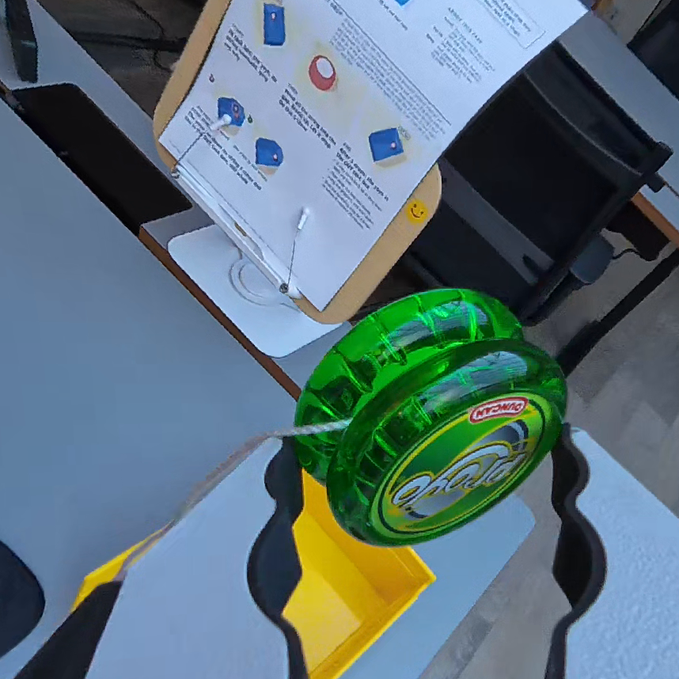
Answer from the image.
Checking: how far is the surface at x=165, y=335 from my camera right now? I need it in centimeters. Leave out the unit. 88.0
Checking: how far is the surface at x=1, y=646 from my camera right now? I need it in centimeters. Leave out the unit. 57.4
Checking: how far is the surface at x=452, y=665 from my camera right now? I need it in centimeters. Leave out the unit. 146.1
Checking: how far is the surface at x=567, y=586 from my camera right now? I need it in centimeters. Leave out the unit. 9.6
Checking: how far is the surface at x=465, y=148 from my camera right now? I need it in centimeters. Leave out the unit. 159.3
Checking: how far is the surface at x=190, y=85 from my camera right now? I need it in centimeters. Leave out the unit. 85.5
